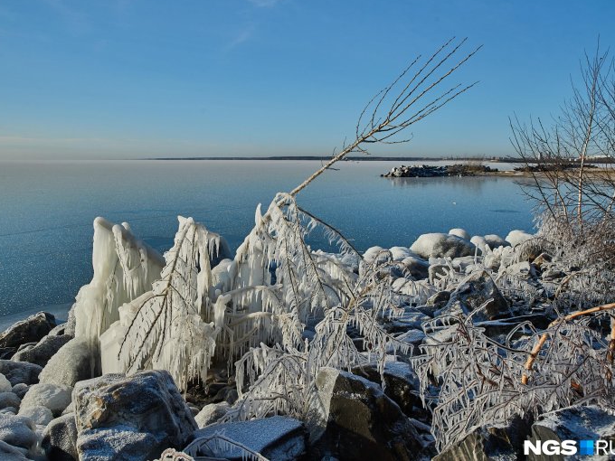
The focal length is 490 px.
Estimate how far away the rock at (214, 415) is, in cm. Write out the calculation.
Opposite edges: (195, 420), (230, 405)
Physical size ≈ 27.9 cm
Apparent size = √((230 - 195)² + (420 - 405)²) = 38 px
Depth = focal length × physical size / apparent size = 490 × 27.9 / 38 = 359.8 cm
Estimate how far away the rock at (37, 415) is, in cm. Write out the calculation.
Opposite edges: (20, 410), (46, 425)
Physical size ≈ 26.1 cm
Apparent size = √((46 - 20)² + (425 - 410)²) = 30 px
Depth = focal length × physical size / apparent size = 490 × 26.1 / 30 = 426.3 cm
